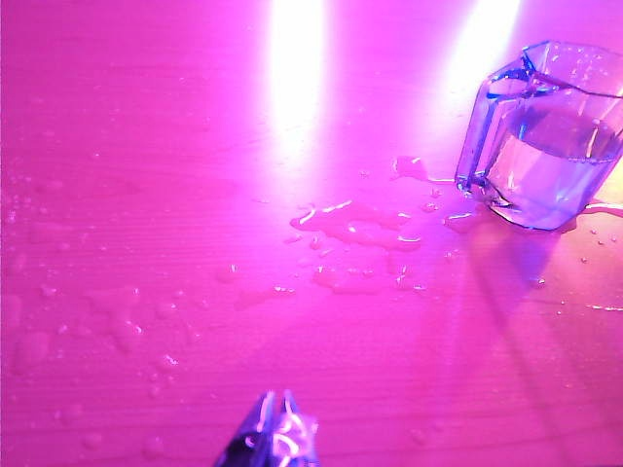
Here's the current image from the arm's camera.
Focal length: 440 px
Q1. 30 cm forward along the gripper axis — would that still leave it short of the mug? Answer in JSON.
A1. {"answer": false}

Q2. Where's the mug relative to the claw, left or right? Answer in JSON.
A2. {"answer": "right"}

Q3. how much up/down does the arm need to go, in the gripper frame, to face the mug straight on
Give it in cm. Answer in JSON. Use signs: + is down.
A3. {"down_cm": -0.3}

